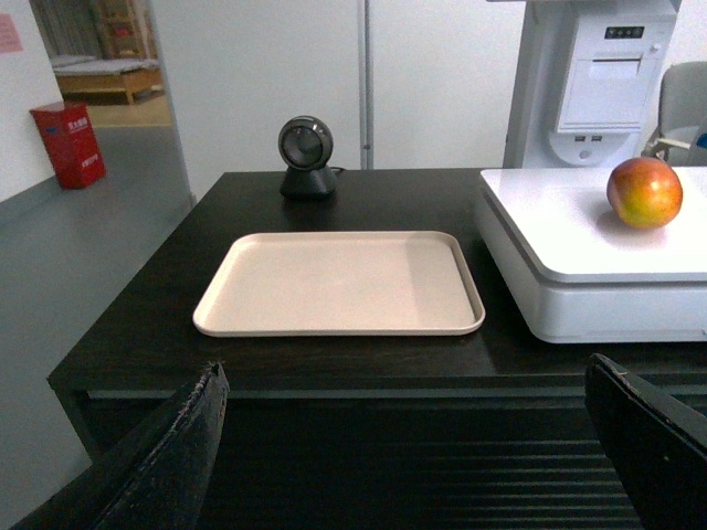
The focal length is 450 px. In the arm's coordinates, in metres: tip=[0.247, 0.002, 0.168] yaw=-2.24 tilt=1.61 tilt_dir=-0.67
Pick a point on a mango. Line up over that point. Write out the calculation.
Mango: at (643, 191)
Where the gripper would land: below the image
Gap right in the image ≈ 0.255 m
Gap up in the image ≈ 0.320 m
Image right, in the arm's axes = (cos(yaw), sin(yaw)) = (cos(-2.24), sin(-2.24)) = (-0.620, -0.784)
Image up, in the arm's axes = (-sin(yaw), cos(yaw)) = (0.784, -0.620)
Move = gap right * image right + gap up * image up = 0.255 * (-0.620, -0.784) + 0.320 * (0.784, -0.620) = (0.093, -0.398) m
Target = tip + move = (0.247, 0.002) + (0.093, -0.398) = (0.340, -0.396) m
Length of the move = sqrt(0.093^2 + (-0.398)^2) = 0.409 m
Lined up to begin with (within 0.02 m)? 0.409 >= 0.02, so no
